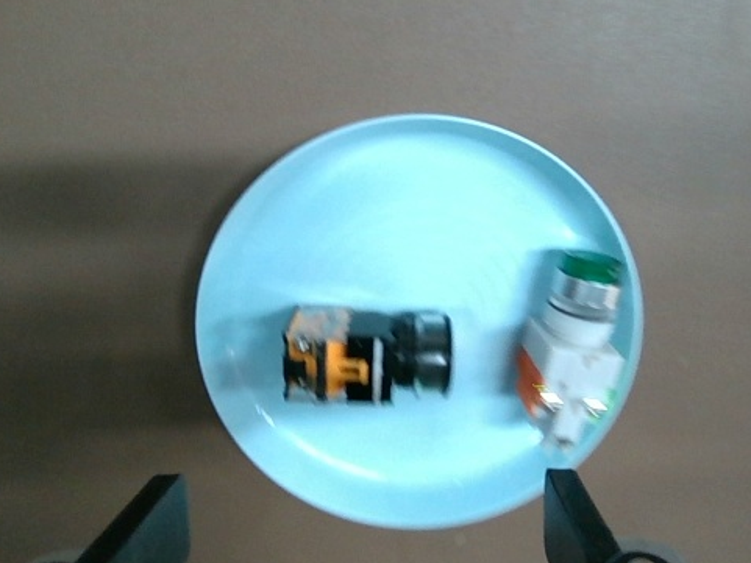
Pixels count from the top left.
### Ignoring left-right and up-down, how far ahead of the fingers along the gripper's axis is the light blue plate @ (x=408, y=211)? Roughly is fine.
Looks like 96 millimeters.

### how to center the jaws on the light blue plate @ (x=408, y=211)? left or right, up or down, how much
Roughly is fine.
Needs 10 millimeters to the right and 73 millimeters up to point at the light blue plate @ (x=408, y=211).

